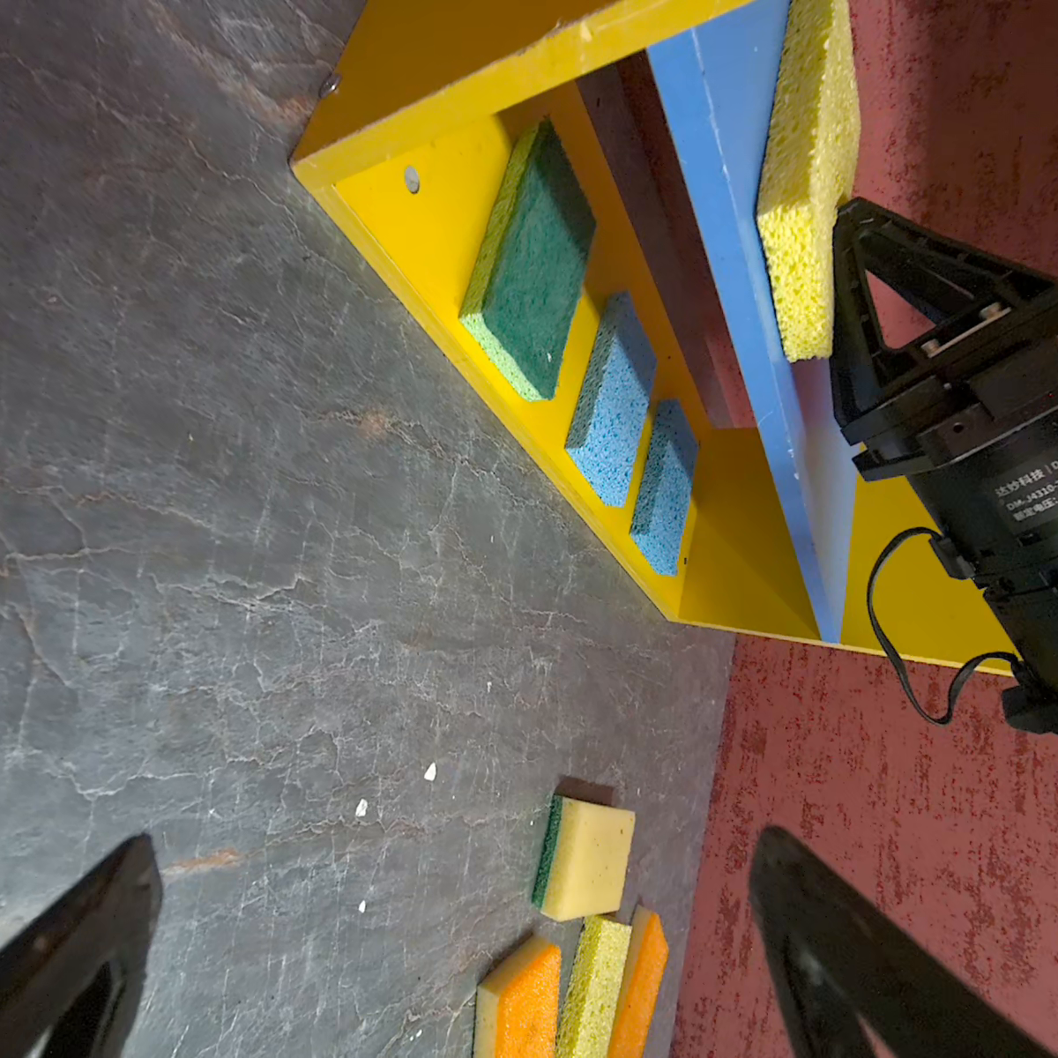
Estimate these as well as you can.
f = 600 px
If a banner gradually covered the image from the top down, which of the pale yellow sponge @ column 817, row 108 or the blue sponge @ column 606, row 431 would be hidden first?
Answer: the pale yellow sponge
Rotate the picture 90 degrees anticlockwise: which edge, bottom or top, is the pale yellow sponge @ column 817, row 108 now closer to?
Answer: top
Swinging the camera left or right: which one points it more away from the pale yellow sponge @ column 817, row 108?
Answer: left
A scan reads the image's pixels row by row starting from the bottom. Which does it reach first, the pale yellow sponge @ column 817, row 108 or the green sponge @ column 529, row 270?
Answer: the green sponge
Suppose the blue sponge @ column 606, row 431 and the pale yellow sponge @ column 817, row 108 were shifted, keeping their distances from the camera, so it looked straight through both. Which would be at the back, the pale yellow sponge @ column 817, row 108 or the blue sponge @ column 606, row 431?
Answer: the blue sponge
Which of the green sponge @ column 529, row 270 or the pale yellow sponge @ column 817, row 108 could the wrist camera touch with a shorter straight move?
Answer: the pale yellow sponge
